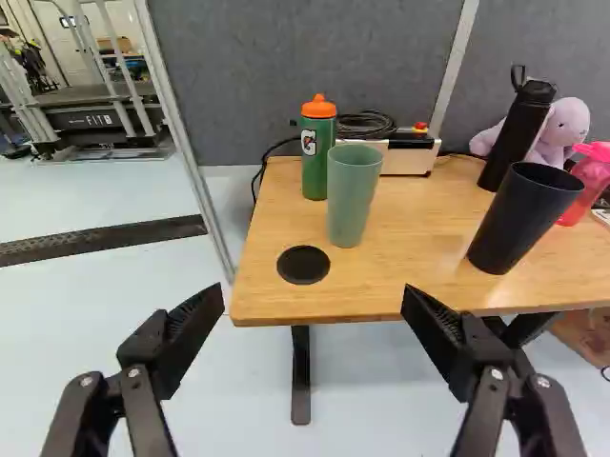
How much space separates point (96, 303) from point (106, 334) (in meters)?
0.232

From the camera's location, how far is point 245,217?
0.996 metres

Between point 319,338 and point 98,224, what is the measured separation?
70.53 inches

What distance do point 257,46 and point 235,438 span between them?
1.212 m

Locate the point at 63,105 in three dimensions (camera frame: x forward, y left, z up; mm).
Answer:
(2149, 2482, 1317)

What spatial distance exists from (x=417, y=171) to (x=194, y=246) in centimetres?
135.0

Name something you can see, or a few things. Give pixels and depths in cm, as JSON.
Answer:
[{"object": "flat black disc", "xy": [302, 264], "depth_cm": 40.3}, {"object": "green cup", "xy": [354, 192], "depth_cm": 35.0}, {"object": "wooden table", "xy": [400, 269], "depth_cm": 39.8}, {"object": "box", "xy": [411, 158], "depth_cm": 62.5}, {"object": "green bottle", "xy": [318, 151], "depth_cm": 48.9}]

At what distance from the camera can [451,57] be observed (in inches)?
25.87

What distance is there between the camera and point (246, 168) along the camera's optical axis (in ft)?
2.764

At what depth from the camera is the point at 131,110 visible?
2.223m

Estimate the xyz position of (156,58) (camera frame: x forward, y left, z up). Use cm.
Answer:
(59.7, 42.3, 48.3)

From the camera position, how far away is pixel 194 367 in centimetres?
90.7

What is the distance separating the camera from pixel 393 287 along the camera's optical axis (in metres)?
0.371

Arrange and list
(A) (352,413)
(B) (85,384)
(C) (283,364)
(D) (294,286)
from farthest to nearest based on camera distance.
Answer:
(C) (283,364), (A) (352,413), (D) (294,286), (B) (85,384)

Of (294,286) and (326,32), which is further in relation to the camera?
(326,32)

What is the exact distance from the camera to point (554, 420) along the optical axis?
3.20 inches

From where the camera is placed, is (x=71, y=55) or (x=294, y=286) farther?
(x=71, y=55)

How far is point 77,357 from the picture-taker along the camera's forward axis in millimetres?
927
